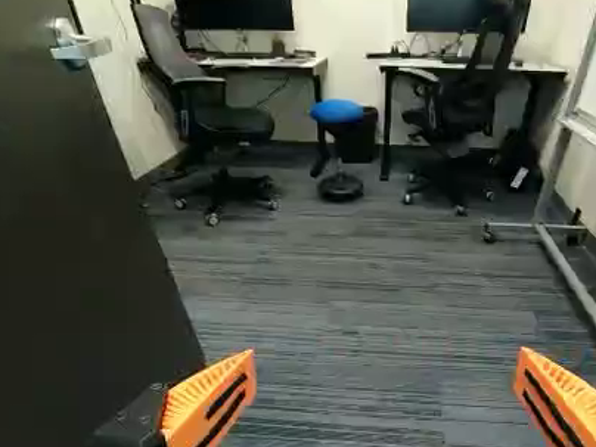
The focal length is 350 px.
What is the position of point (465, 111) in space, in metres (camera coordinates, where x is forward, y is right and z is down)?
(2.049, 0.990, -0.671)

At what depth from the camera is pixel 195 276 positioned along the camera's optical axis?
186.0 centimetres

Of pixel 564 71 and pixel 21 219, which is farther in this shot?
pixel 564 71

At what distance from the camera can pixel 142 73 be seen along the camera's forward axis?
9.647ft

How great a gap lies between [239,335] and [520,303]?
1.23m

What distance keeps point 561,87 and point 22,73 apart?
2819mm

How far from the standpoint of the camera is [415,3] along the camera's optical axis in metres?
2.50

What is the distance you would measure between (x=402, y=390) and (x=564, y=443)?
1.14 m

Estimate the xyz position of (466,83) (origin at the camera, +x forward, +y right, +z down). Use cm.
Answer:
(192.6, 93.1, -77.7)

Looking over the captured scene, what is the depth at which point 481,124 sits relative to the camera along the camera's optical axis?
2.06m

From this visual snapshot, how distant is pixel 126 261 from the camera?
0.89 metres

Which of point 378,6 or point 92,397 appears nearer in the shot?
point 92,397

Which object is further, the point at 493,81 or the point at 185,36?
the point at 185,36

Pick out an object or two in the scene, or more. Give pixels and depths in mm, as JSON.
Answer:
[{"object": "blue stool", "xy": [335, 112], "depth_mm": 2211}, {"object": "dark door", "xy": [9, 233], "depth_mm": 559}]

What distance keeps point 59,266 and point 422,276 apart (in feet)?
4.64

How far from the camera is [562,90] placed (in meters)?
2.23

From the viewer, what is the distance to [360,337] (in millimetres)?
1359

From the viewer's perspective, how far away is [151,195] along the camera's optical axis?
281.2 centimetres
